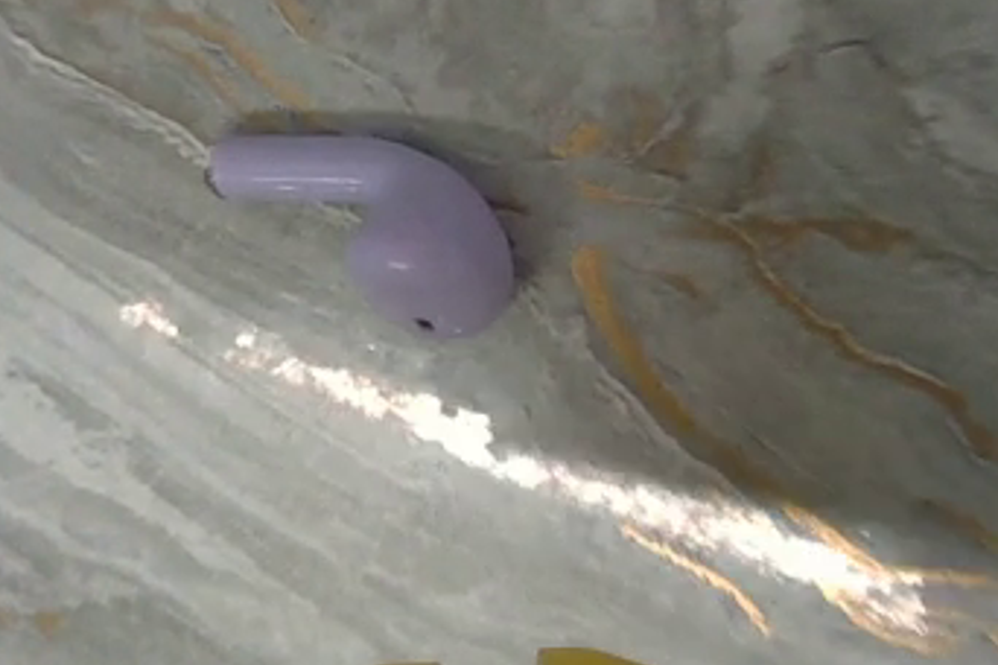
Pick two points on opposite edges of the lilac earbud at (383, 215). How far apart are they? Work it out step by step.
Real size ≈ 2.8 cm
Edges: (273, 135), (504, 304)
Apparent size = √((504 - 273)² + (304 - 135)²) = 286 px
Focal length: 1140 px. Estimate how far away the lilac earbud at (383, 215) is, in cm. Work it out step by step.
Distance = focal length × real size / apparent size = 1140 × 2.8 / 286 = 11.2 cm
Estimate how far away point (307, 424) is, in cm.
12.4
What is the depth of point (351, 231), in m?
0.116
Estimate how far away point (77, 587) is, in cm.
14.1
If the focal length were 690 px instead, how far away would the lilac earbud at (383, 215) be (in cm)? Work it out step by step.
Distance = focal length × real size / apparent size = 690 × 2.8 / 286 = 6.8 cm
